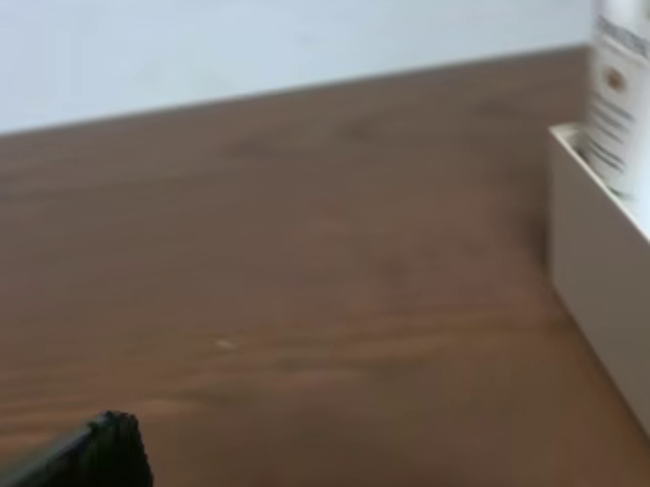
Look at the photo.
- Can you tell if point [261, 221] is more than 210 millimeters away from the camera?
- Yes.
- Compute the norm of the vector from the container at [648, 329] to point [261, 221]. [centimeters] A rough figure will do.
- 27 centimeters.
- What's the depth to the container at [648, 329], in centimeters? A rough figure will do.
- 23 centimeters.
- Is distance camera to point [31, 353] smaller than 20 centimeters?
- No.
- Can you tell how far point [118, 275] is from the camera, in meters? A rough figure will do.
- 0.42 meters.
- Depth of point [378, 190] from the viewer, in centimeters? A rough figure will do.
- 45 centimeters.
